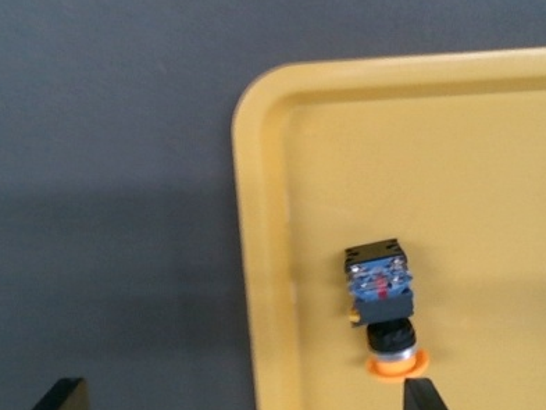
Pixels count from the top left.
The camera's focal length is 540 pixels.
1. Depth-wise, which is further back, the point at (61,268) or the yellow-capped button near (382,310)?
It would be the point at (61,268).
